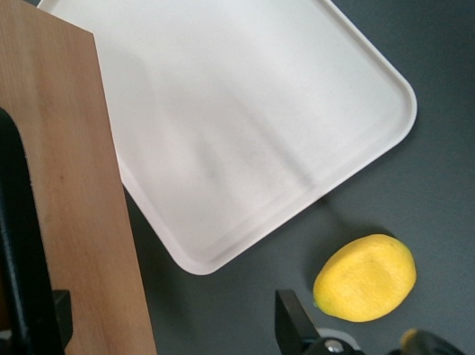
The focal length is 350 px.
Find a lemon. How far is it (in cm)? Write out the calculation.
Location: (365, 277)
Opposite edges: (330, 315), (403, 243)
Apparent size = √((403 - 330)² + (315 - 243)²) = 103 px
Real size ≈ 8.0 cm
Distance from the camera = focal length · real size / apparent size = 350 · 8.0 / 103 = 27.2 cm
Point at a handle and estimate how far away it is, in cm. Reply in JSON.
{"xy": [13, 230], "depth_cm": 10.2}
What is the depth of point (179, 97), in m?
0.358
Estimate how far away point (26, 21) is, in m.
0.178
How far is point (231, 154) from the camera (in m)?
0.340
